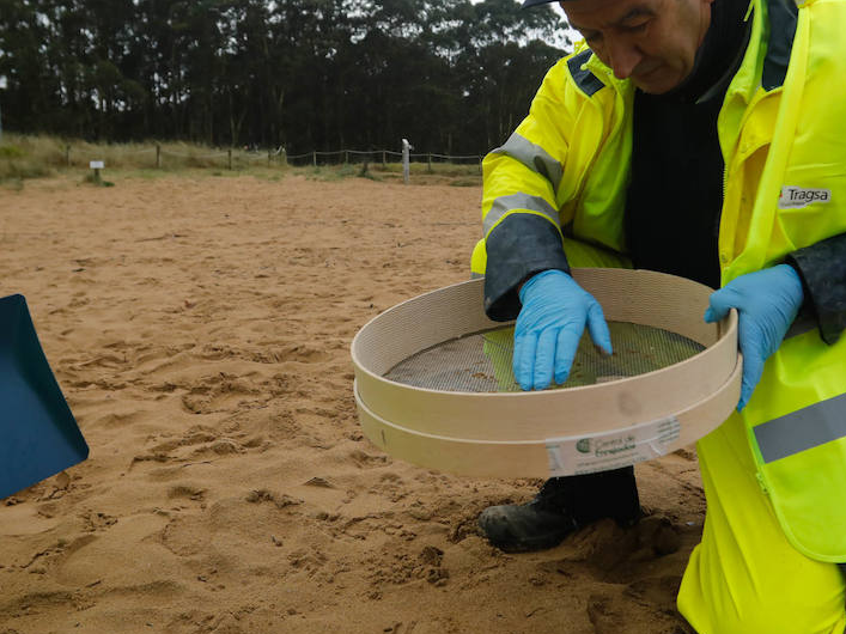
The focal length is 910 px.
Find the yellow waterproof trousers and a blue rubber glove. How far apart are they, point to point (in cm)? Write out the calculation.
Yellow waterproof trousers: pixel (750, 565), depth: about 108.2 cm
Blue rubber glove: pixel (759, 316), depth: about 100.5 cm
Offset across the image: about 29.3 cm
Depth offset = 108.2 - 100.5 = 7.7 cm
Distance = sqrt(offset across the image^2 + depth offset^2) = sqrt(29.3^2 + 7.7^2) = 30.3 cm
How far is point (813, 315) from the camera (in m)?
1.084
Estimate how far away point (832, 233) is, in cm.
108.4
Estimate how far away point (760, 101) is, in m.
1.060
